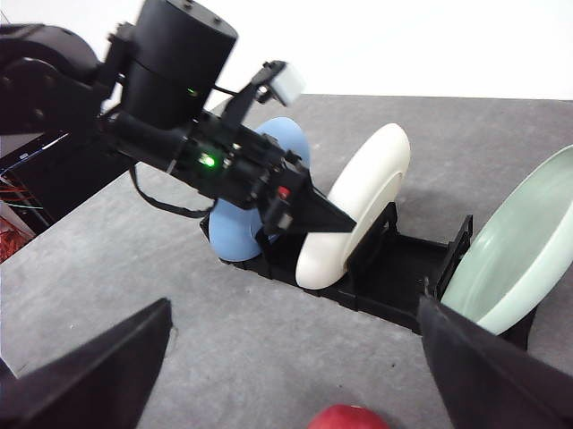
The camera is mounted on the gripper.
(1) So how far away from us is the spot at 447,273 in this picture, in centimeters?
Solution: Depth: 41.0 cm.
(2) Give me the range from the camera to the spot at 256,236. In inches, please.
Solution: The spot at 256,236 sits about 19.5 in away.
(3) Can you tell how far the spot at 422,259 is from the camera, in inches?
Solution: Maybe 18.9 in.
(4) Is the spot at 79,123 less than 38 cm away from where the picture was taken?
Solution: Yes
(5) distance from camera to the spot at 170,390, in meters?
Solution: 0.453 m, roughly.
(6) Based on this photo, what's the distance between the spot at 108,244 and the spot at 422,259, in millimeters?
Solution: Roughly 542 mm in a straight line.
